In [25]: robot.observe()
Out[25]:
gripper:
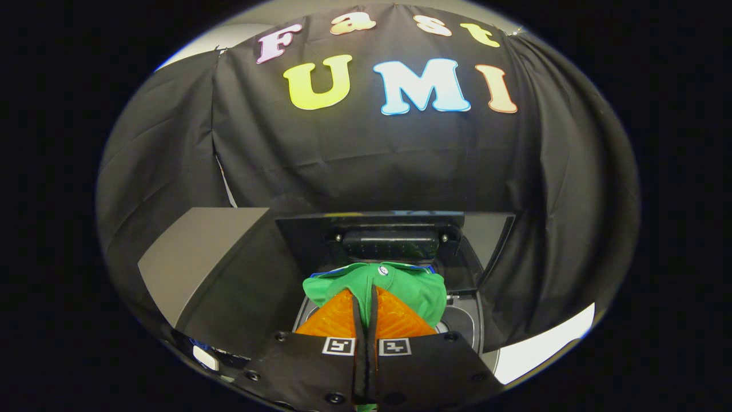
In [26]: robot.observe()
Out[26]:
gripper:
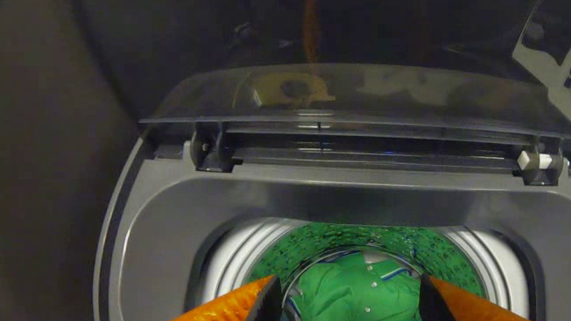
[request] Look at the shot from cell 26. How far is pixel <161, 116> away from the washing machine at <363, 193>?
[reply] Around 16.2 centimeters
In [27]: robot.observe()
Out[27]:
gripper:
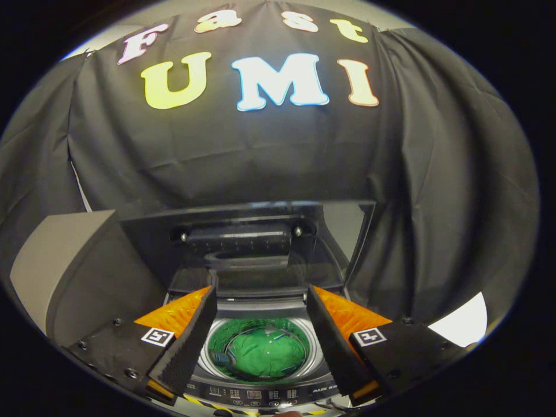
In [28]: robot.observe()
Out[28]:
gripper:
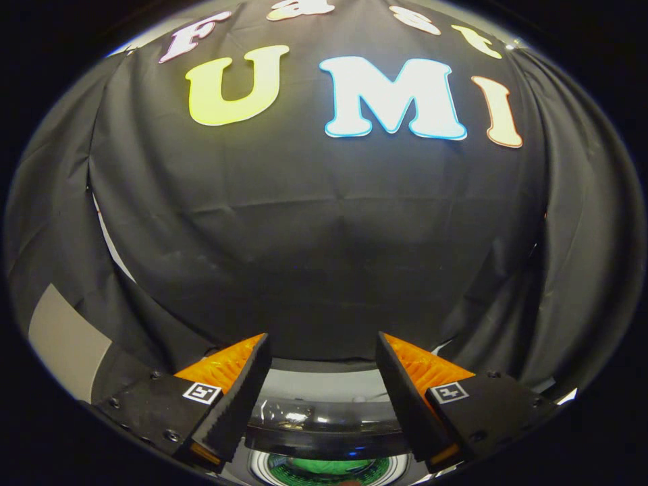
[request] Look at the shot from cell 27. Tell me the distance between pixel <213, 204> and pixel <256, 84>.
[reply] Around 61.7 centimeters
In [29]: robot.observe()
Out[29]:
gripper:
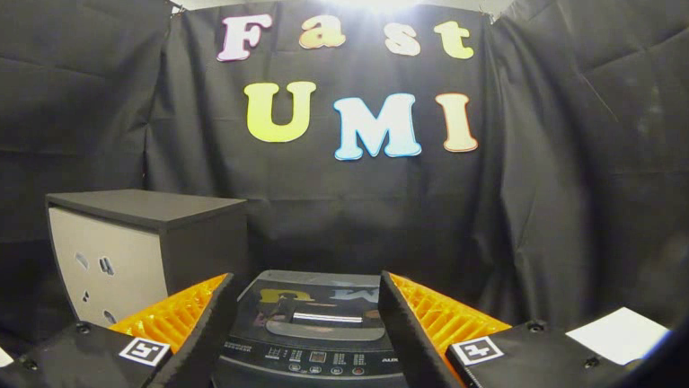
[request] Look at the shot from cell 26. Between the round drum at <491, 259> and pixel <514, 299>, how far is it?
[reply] Around 4.6 centimeters
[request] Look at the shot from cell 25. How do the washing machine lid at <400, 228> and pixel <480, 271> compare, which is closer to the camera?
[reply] The washing machine lid at <400, 228>
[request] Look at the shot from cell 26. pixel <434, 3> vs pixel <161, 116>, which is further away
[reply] Pixel <161, 116>
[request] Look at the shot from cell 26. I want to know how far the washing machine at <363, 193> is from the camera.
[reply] Around 17.7 centimeters
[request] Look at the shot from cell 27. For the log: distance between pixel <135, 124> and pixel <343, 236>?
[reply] Around 90.1 centimeters
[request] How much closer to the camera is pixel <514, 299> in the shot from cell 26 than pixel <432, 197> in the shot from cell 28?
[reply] 38.5 centimeters
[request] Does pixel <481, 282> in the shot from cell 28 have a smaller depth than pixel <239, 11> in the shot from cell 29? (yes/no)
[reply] Yes
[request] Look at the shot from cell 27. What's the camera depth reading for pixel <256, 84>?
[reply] Around 57.5 centimeters
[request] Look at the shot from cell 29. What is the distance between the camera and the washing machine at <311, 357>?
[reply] Around 41.8 centimeters
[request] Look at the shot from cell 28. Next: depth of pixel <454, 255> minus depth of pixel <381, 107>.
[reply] Around 19.5 centimeters
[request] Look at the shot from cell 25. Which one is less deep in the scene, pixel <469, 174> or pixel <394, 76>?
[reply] Pixel <394, 76>
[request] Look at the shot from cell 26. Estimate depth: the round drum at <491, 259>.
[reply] Around 17.8 centimeters
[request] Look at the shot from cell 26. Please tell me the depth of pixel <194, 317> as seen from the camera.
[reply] Around 10.3 centimeters
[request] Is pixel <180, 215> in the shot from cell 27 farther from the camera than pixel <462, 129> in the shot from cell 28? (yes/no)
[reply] No
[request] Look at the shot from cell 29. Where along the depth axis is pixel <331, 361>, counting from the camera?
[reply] Around 41.3 centimeters
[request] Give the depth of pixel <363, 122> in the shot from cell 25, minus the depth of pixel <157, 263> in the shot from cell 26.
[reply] 47.2 centimeters
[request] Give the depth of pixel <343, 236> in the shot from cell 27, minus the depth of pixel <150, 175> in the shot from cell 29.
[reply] -82.1 centimeters
